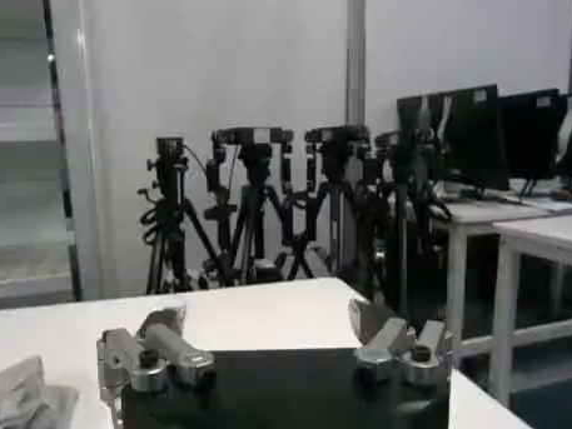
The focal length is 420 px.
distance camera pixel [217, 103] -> 5.5 ft.
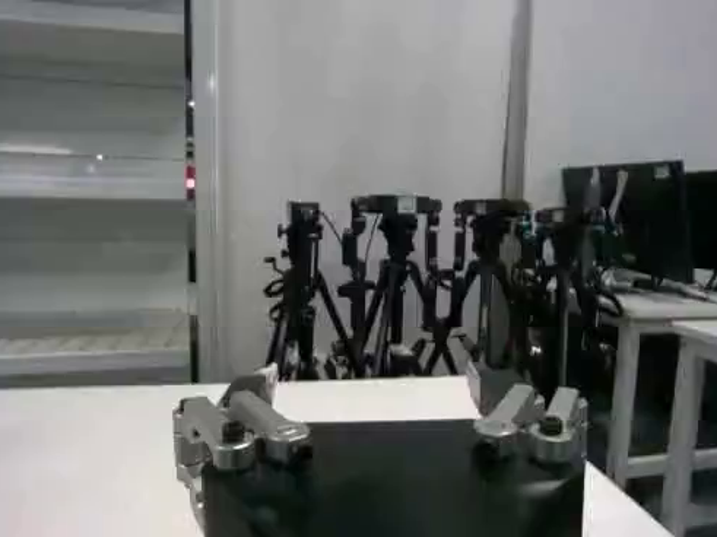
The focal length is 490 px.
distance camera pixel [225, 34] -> 5.2 ft.
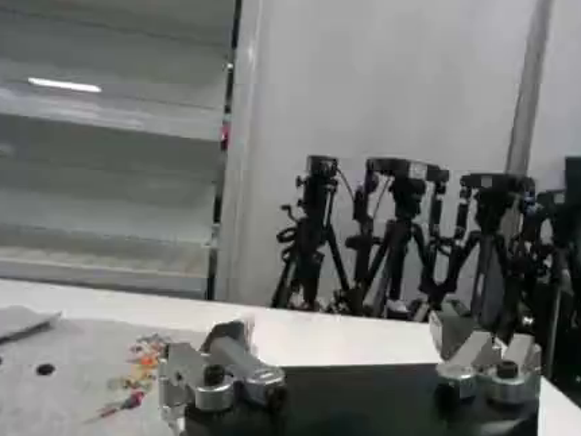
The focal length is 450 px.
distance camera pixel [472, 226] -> 4.7 ft.
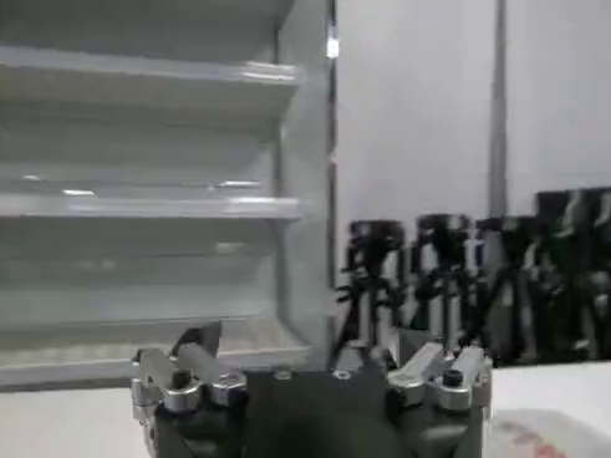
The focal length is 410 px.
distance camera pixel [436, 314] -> 4.3 ft.
